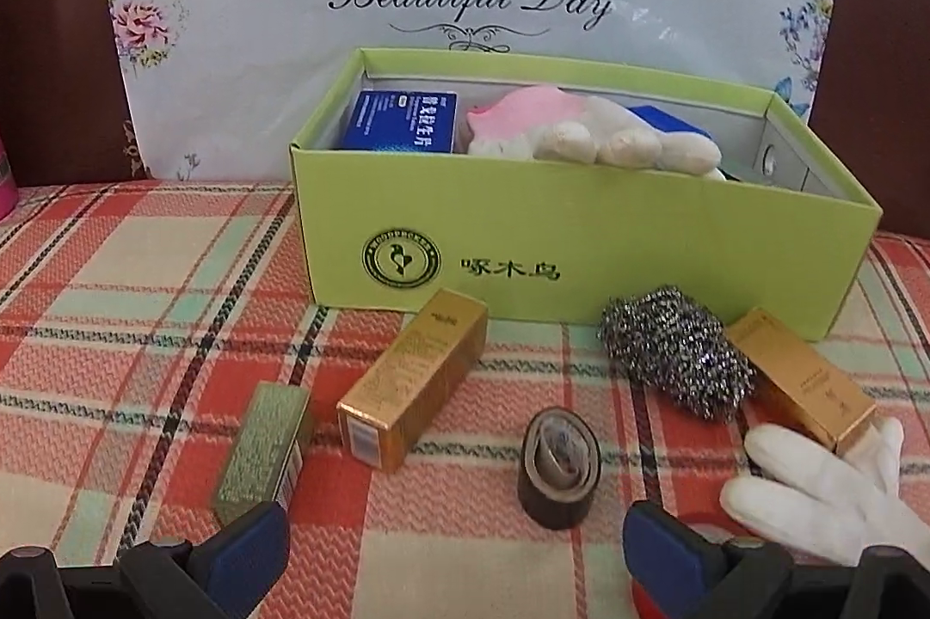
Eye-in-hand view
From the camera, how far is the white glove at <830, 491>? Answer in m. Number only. 0.226
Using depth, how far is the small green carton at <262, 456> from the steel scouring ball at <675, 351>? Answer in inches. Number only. 6.8
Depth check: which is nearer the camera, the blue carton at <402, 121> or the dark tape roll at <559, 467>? dark tape roll
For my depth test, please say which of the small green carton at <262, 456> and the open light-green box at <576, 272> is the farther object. open light-green box
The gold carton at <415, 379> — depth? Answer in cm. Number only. 24.7
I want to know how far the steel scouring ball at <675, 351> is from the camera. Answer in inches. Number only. 10.3
